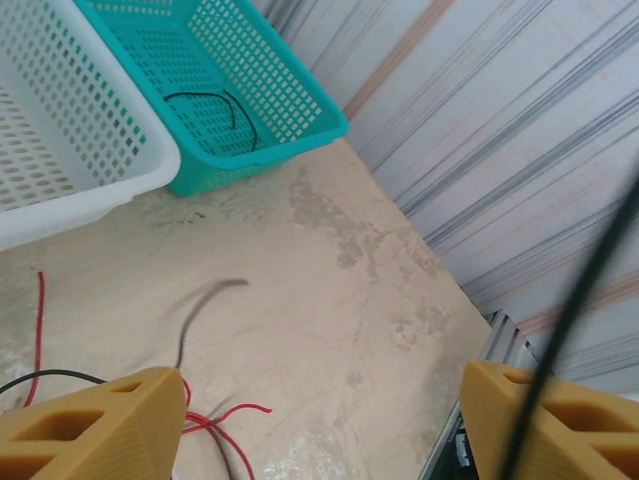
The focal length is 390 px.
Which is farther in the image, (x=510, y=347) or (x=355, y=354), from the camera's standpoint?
(x=510, y=347)

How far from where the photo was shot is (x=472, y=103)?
2.090 feet

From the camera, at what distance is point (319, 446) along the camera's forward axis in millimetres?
374

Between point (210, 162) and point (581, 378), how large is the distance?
28.32 inches

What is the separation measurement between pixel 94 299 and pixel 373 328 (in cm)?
32.1

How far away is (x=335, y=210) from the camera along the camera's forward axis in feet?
1.927

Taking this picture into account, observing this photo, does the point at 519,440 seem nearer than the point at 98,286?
Yes

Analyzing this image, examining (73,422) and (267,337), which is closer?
(73,422)

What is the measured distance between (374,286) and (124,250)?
1.065 feet

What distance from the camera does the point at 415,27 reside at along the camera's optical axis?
0.649 metres

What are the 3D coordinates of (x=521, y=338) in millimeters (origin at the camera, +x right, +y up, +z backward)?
(374, -183, -701)

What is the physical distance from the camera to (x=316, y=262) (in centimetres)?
50.4

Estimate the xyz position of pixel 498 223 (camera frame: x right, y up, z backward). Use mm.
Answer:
(318, 24, -673)

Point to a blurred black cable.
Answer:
(584, 290)

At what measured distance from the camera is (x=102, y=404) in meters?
0.072

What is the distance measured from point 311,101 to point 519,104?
331 millimetres

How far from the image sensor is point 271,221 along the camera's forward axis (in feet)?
1.630

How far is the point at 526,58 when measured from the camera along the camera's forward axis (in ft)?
1.890
